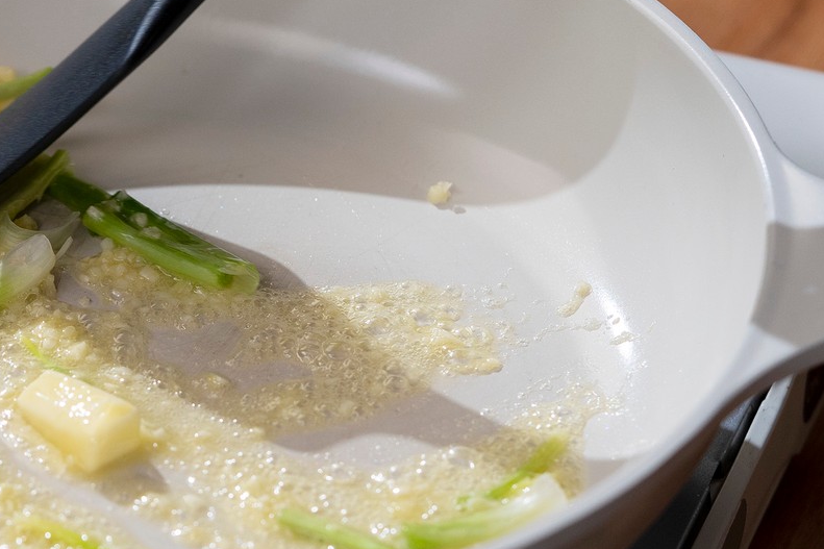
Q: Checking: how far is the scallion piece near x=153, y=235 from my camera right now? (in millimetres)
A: 473
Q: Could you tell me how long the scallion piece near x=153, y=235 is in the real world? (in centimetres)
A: 4.8
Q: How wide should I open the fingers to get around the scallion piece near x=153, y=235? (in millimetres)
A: 9
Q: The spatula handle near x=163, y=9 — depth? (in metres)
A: 0.465
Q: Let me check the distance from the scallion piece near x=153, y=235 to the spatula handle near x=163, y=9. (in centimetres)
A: 4.7
